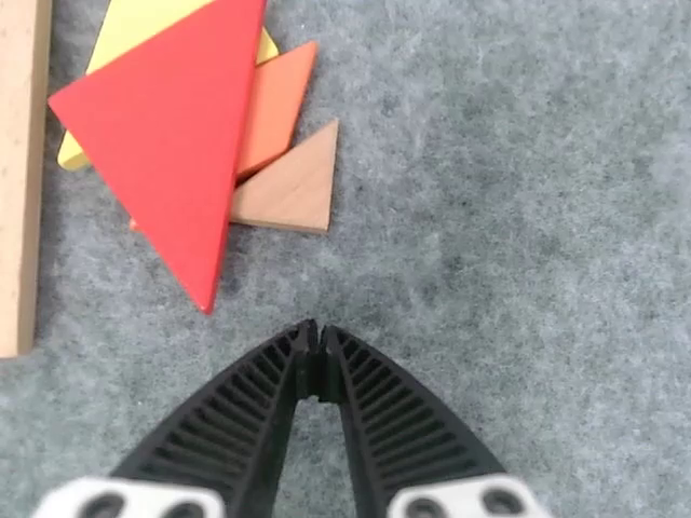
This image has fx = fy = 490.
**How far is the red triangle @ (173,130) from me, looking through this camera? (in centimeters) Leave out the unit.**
12.4

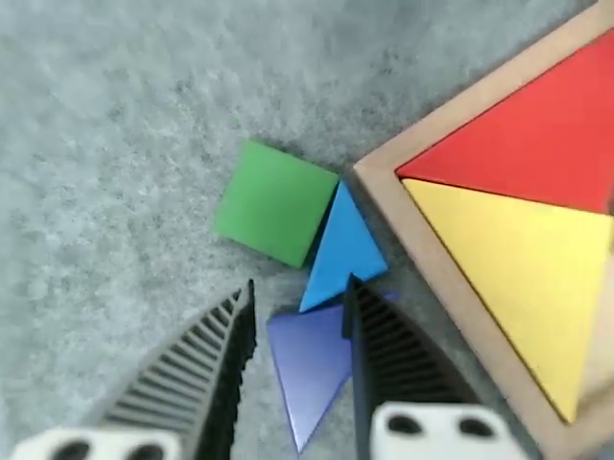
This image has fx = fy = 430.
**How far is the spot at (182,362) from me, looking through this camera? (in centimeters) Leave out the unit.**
9.3

